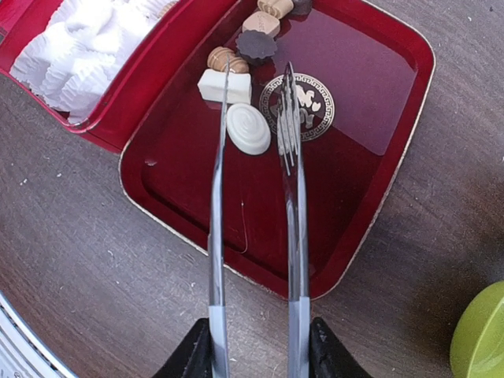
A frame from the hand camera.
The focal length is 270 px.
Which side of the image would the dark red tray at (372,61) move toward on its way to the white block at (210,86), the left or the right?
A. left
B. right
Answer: A. left
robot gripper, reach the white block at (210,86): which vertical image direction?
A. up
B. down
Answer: A. up
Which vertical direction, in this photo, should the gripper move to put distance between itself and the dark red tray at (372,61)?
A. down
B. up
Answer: A. down
